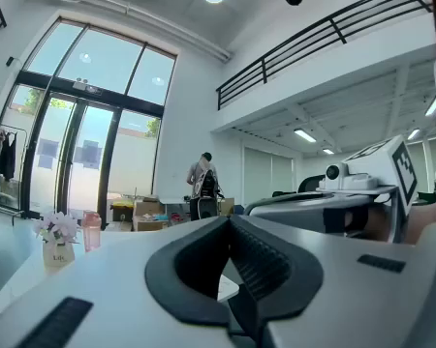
- closest to lens, the person @ (203, 185) or the point at (166, 159): person @ (203, 185)
- the point at (200, 103) camera range (cm): 339
- shallower of the point at (310, 128) and the point at (206, 201): point at (206, 201)
- the point at (202, 81) depth (cm): 340
- sensor-to-point at (110, 37) distance (cm): 216
- the point at (228, 73) camera depth (cm): 347
